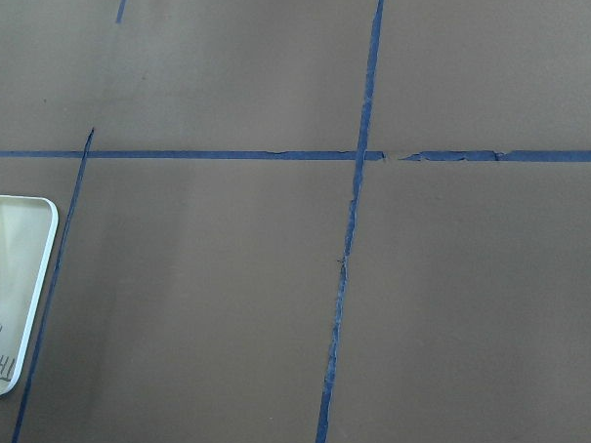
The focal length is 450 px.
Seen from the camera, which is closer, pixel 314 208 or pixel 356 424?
pixel 356 424

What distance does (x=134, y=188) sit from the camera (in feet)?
1.896

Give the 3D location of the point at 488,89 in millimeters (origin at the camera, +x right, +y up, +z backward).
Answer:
(181, 124, -425)

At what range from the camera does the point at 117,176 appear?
59.5 cm

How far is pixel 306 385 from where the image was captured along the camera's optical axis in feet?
1.416

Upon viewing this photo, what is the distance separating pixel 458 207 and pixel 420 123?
9.3 centimetres

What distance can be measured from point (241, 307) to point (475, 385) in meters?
0.234

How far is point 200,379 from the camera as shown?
47.9 cm

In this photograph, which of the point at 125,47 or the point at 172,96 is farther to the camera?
the point at 125,47

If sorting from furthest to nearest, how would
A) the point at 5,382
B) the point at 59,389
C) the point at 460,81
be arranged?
1. the point at 5,382
2. the point at 59,389
3. the point at 460,81

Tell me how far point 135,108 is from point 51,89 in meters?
0.189

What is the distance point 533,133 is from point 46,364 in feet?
2.012

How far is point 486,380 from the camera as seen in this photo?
1.224 ft

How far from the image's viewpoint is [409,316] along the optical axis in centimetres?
40.8

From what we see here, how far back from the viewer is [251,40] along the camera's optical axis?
55.4 cm

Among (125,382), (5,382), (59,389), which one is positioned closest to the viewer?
(125,382)

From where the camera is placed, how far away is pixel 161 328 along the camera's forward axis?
51.4 cm

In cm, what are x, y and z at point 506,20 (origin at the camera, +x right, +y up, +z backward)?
(20.2, 19.3, -43.3)

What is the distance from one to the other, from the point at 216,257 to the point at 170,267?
0.209ft

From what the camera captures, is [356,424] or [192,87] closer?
[356,424]

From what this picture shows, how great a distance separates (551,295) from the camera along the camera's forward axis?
36.9 centimetres

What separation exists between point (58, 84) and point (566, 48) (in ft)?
2.212

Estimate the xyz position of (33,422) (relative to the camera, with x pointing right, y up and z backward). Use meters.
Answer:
(-0.327, -0.251, -0.559)
